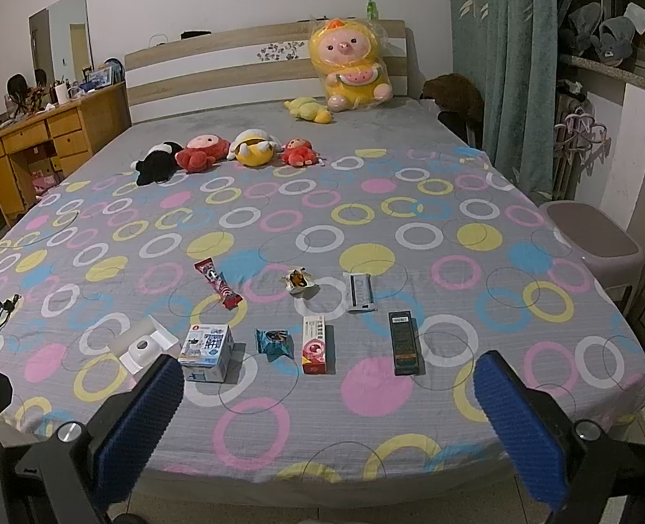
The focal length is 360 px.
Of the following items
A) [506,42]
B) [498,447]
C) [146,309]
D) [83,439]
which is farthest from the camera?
[506,42]

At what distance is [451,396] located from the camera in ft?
1.449

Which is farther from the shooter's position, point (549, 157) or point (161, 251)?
point (549, 157)

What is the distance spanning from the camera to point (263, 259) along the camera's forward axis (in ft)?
2.414

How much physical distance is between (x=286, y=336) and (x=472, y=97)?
5.338ft

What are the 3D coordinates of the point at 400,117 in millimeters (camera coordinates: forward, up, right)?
(1581, 686, 369)

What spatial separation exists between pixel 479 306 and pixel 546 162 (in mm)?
884

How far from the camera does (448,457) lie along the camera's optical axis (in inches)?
15.20

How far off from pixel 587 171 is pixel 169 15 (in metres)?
2.426

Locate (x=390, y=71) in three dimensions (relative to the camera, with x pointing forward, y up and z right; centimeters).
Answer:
(185.7, 111.0, 39.3)

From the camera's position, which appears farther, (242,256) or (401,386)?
(242,256)

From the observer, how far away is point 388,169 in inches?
42.47

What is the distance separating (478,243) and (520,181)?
2.344ft

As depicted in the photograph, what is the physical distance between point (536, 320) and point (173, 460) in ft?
1.969

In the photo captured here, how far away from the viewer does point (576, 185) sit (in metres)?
1.205

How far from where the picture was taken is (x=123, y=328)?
1.903ft

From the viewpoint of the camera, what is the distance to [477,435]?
1.287 feet

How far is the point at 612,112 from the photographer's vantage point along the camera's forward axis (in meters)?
0.887

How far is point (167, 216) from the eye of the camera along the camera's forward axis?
36.69 inches

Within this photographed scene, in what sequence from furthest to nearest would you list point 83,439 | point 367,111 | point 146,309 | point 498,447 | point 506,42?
point 367,111, point 506,42, point 146,309, point 498,447, point 83,439

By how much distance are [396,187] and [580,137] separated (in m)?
0.805

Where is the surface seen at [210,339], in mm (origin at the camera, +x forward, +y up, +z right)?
(505, -115, -166)
